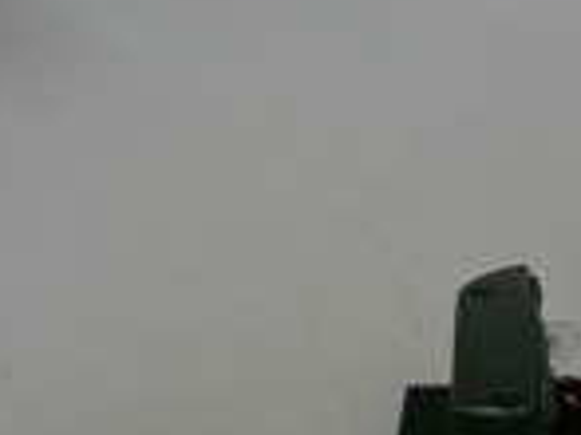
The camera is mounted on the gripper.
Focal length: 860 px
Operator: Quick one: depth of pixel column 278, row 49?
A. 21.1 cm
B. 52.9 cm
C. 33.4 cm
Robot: A
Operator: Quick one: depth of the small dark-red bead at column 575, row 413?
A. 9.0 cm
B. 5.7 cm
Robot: A
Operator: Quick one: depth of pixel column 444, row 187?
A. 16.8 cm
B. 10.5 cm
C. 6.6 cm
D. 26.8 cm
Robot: A
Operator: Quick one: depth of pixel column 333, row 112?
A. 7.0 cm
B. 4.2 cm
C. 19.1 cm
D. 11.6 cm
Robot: C
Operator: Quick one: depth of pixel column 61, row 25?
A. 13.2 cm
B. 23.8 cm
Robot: B
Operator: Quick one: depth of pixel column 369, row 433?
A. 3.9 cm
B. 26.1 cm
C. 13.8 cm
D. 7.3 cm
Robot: C
